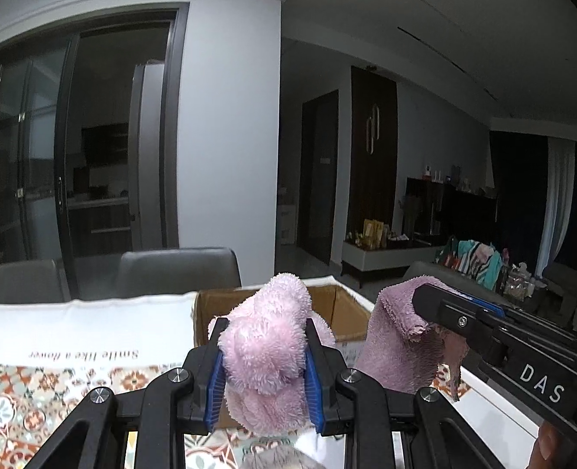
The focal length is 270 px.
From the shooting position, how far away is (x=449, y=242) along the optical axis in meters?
1.357

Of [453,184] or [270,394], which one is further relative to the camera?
[453,184]

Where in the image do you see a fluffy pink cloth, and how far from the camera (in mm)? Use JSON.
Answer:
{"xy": [267, 353], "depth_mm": 89}

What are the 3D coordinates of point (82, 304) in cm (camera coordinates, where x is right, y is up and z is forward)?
(-55.7, -18.0, 54.6)

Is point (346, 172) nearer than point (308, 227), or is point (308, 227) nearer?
point (346, 172)

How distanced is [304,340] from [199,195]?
4.689ft

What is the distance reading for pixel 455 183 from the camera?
10.754 feet

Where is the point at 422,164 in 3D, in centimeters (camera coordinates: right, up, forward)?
(170.9, 90.6, 301.5)

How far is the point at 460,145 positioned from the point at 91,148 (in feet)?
16.907

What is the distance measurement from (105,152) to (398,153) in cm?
360.9

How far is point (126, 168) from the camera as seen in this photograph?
295.5cm

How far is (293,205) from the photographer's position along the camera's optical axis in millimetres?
3819

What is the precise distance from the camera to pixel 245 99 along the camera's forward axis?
54.59 inches

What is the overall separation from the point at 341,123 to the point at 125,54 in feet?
8.103

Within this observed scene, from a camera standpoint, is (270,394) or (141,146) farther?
(141,146)

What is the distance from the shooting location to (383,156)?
107.67 inches

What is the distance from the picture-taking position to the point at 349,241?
8.940 feet

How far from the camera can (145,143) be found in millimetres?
1376
